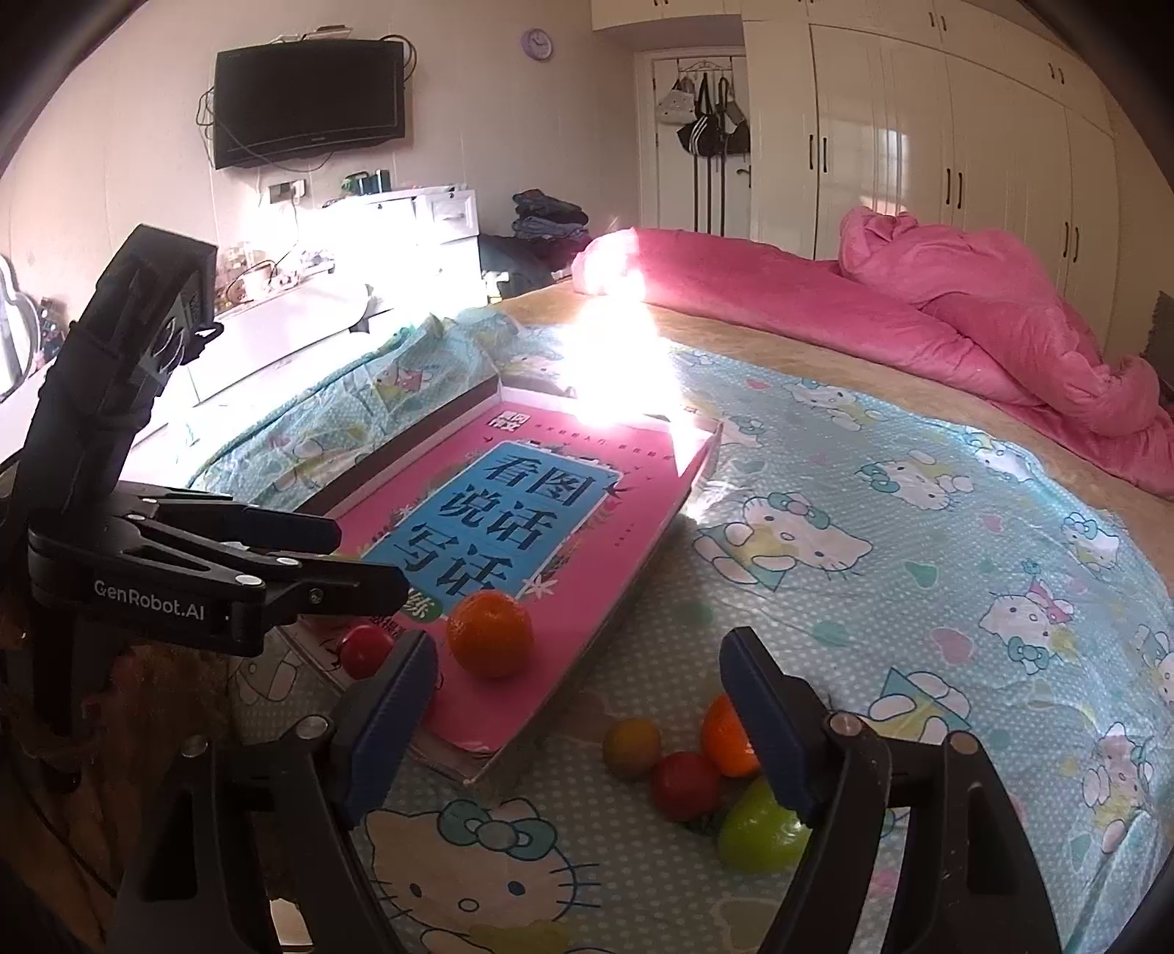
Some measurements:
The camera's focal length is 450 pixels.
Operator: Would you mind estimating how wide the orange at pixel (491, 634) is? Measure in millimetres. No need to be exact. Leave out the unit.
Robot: 39
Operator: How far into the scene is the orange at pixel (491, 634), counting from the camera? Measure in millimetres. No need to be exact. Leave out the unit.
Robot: 190
